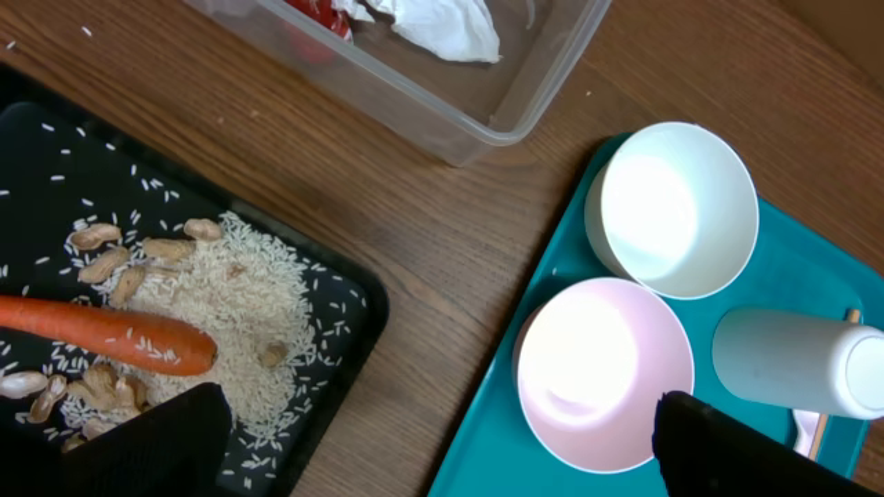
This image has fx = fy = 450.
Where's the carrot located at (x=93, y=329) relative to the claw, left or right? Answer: With the gripper as reference, the carrot located at (x=93, y=329) sits to the left.
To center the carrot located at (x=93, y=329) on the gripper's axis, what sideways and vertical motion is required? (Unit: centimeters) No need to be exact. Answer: The in-plane displacement from the gripper axis to the carrot located at (x=93, y=329) amounts to 20cm to the left and 8cm down.
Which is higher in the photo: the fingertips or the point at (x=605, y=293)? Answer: In the photo, the point at (x=605, y=293) appears higher than the fingertips.
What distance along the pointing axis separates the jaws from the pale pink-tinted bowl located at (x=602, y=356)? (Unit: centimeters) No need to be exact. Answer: In the pointing direction, the distance still to close between the jaws and the pale pink-tinted bowl located at (x=602, y=356) is 19cm.
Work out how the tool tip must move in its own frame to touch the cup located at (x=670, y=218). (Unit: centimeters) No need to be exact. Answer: The hand-frame displacement from the fingertips to the cup located at (x=670, y=218) is 18cm to the right, 6cm down and 25cm forward.
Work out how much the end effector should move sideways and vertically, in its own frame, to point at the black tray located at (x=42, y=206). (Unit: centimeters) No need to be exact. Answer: To line the gripper up with the black tray located at (x=42, y=206) in its own frame, it should move 24cm to the left and 2cm down.
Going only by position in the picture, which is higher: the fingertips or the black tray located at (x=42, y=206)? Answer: The black tray located at (x=42, y=206) is higher in the picture.
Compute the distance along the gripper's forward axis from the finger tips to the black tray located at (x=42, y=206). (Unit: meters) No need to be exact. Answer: The along-axis distance from the fingertips to the black tray located at (x=42, y=206) works out to 0.18m.
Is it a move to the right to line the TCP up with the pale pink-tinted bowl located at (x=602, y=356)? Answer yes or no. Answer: Yes.
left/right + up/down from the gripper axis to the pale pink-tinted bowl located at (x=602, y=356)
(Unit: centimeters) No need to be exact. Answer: Aligning the claw with the pale pink-tinted bowl located at (x=602, y=356) in the tool frame takes 12cm to the right and 14cm down.
